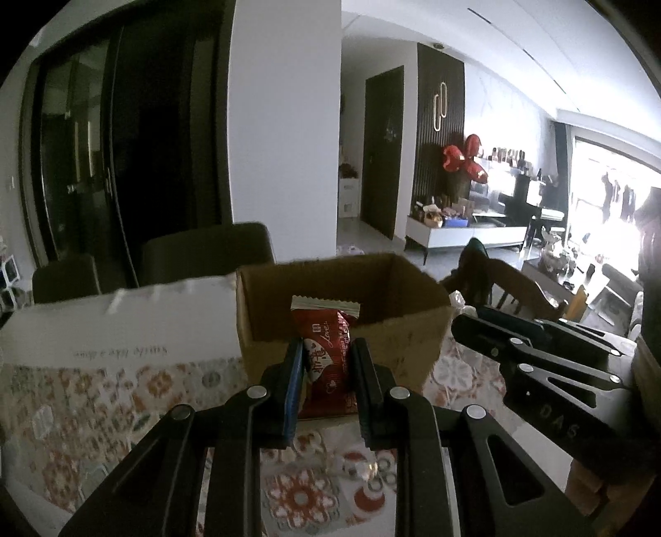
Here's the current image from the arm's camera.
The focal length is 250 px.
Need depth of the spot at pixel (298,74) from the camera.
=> 38.6 in
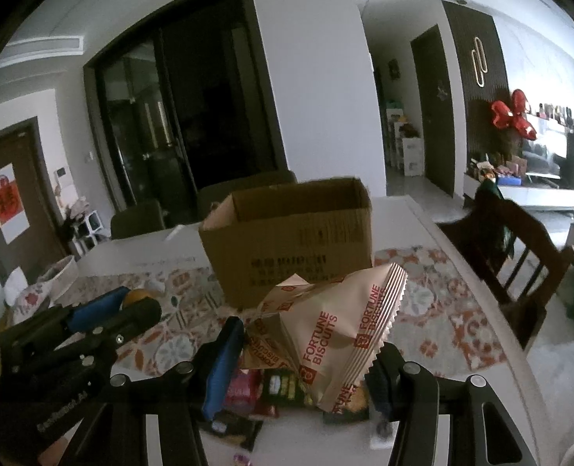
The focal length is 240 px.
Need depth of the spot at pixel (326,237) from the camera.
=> 11.3 in
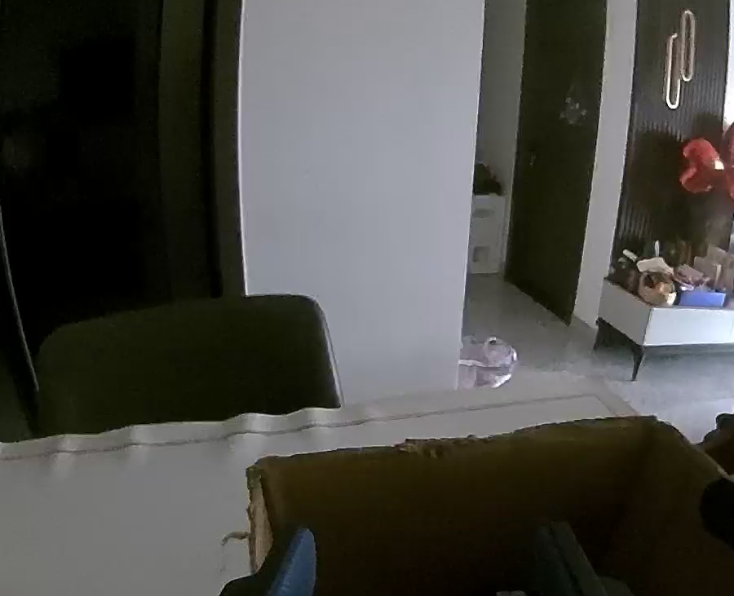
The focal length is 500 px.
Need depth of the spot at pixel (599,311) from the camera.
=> 93.3 in
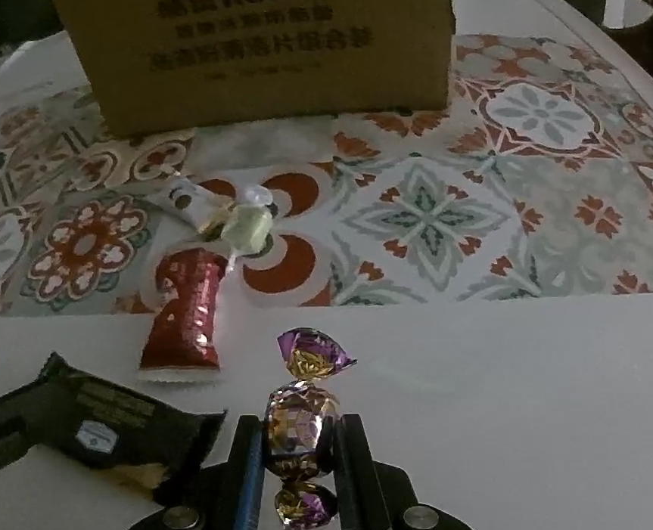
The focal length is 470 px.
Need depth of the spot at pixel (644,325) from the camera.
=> 6.5 in
